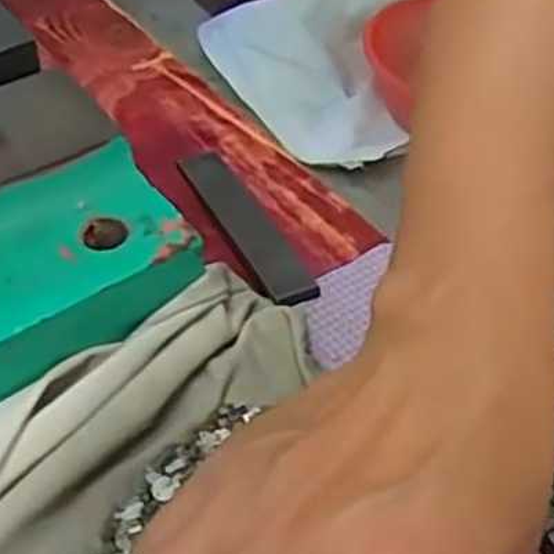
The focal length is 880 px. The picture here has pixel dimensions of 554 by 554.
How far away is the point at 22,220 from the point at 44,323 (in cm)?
3.8

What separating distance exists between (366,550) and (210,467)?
0.173ft

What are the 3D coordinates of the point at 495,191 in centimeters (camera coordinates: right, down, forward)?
(6.2, -2.4, 24.6)

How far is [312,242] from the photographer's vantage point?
14.28 inches

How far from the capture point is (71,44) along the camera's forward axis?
44.4cm

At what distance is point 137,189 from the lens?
29.2 centimetres

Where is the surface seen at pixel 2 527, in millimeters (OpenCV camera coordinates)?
(-76, 69, 243)

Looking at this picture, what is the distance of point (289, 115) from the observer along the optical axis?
1.620 m

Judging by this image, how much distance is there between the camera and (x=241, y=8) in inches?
64.98

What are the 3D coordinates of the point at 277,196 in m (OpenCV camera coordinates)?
(0.000, -0.034, 0.381)

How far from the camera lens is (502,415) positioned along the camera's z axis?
203 millimetres

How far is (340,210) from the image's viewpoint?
0.377m

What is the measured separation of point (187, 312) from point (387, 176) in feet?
3.908

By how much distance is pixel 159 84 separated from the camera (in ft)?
1.405

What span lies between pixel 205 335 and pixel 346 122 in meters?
1.365

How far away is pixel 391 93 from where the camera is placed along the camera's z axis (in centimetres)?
167.6
